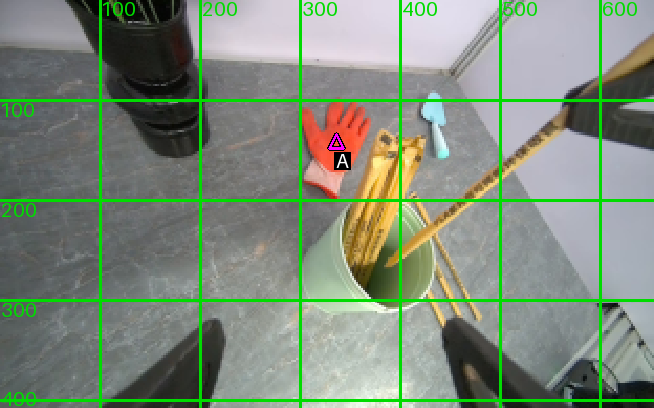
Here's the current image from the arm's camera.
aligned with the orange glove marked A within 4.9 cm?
yes
